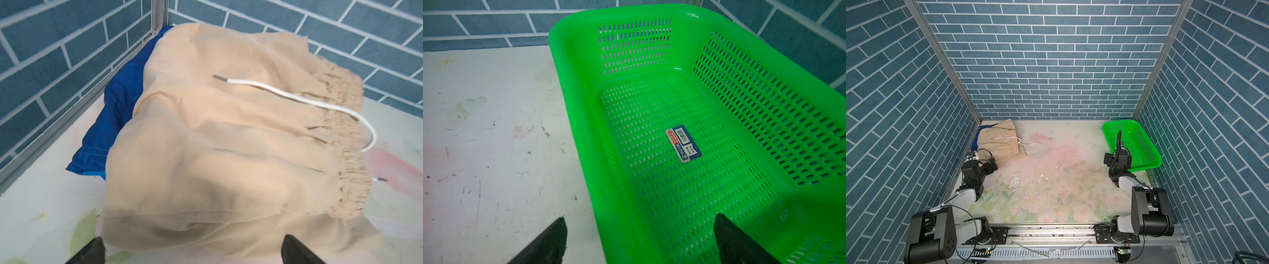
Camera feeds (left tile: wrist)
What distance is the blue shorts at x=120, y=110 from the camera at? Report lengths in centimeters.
about 21.3 centimeters
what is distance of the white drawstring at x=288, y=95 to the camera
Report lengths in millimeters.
about 227 millimeters
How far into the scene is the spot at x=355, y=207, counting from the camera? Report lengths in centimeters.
about 18.3 centimeters
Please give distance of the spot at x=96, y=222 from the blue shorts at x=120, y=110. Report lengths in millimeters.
about 119 millimeters
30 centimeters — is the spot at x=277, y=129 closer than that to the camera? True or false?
true
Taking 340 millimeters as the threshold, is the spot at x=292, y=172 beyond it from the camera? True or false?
false
